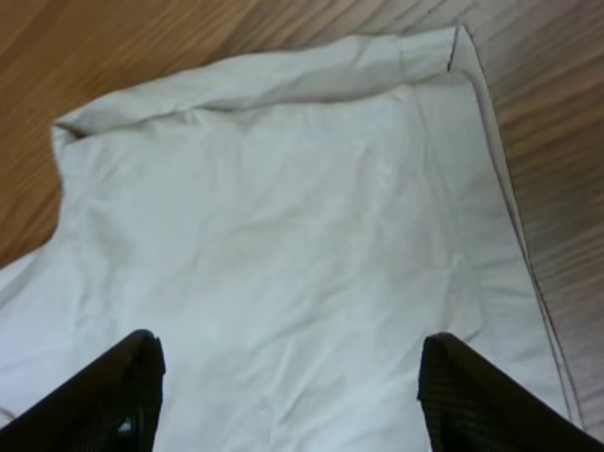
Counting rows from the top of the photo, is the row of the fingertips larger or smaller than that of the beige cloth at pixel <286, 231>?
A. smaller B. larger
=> B. larger
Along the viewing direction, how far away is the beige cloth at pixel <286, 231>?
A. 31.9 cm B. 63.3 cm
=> A. 31.9 cm
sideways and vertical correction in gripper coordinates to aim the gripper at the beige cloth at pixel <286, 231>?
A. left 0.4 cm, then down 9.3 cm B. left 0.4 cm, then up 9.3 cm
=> A. left 0.4 cm, then down 9.3 cm
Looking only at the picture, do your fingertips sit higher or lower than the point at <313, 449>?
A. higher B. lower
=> A. higher
